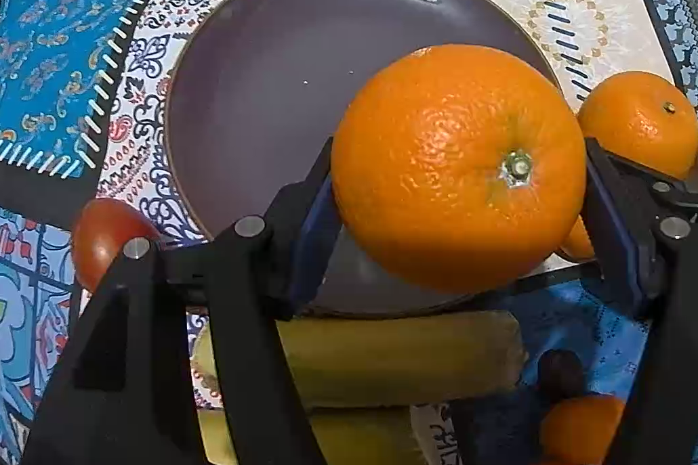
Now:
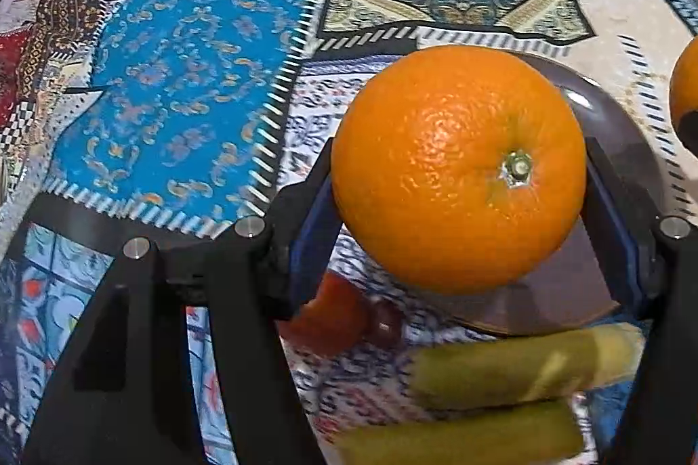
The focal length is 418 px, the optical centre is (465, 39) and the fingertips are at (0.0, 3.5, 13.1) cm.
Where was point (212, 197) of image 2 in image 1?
[55, 130]
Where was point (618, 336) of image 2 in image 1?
[487, 329]
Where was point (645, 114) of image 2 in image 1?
[553, 40]
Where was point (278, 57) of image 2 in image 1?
out of view
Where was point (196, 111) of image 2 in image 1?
[57, 42]
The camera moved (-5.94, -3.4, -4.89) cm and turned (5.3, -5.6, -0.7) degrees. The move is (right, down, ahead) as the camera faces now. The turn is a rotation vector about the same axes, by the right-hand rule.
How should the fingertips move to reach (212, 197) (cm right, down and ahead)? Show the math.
Match in image 1: (55, 130)
Lens distortion: too large to triangulate
Depth ≈ 20.5 cm
Right of the camera ≈ -15.2 cm
Down from the camera ≈ 9.6 cm
Offset = (right, down, depth) - fingertips = (-15.2, 9.6, 20.5) - (0.0, 3.5, 13.1) = (-15.2, 6.1, 7.4) cm
Between the fingers? no
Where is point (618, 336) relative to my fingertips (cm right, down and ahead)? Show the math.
Match in image 1: (487, 329)
Lens distortion: too large to triangulate
Depth ≈ 15.7 cm
Right of the camera ≈ 7.6 cm
Down from the camera ≈ 14.7 cm
Offset = (right, down, depth) - fingertips = (7.6, 14.7, 15.7) - (0.0, 3.5, 13.1) = (7.6, 11.2, 2.6) cm
Between the fingers? no
